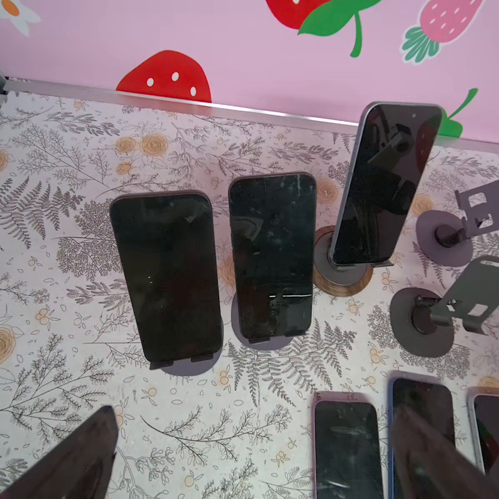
Prompt: Gripper needs to line up with the back phone near (384, 181). Right or left?
[1] right
[2] left
Response: 1

Prompt: Robot gripper question: is the wooden-based stand near (343, 281) more than 20 inches from the fingertips in a straight line?
[1] Yes
[2] No
Response: 2

Prompt: For the wooden-based stand near (343, 281) to reach the back phone near (384, 181), which vertical direction in the image does it need to move?
[1] down
[2] up
Response: 2

Prompt: Would the fingertips undershoot the back phone near (384, 181) if the gripper advanced 5 inches?
[1] No
[2] Yes
Response: 2

